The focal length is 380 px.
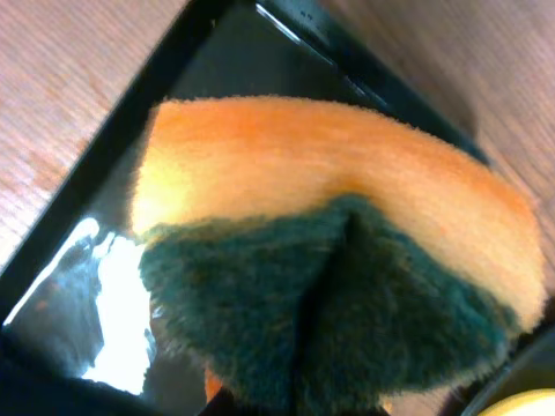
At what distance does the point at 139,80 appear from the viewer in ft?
0.587

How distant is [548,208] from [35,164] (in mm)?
332

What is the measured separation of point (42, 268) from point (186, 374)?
0.108 metres

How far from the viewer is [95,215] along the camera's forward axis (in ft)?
0.720

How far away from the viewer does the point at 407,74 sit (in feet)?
0.750

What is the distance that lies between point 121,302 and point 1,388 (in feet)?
0.250

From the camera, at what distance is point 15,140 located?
0.211m

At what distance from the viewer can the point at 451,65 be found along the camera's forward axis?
0.757ft

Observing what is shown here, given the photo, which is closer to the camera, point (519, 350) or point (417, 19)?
point (417, 19)

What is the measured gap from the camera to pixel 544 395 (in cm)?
26.0

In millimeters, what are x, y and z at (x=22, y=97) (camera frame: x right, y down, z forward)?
(-137, -60, 207)

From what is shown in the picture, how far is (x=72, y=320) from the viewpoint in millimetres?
229

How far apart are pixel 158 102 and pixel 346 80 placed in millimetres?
109

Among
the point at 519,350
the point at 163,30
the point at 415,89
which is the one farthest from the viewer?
the point at 519,350

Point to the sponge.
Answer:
(339, 220)

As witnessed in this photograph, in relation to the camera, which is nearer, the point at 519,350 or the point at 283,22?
the point at 283,22

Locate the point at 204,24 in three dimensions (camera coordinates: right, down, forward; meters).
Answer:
(-0.039, -0.097, 0.201)

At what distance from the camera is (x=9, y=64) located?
0.204 metres
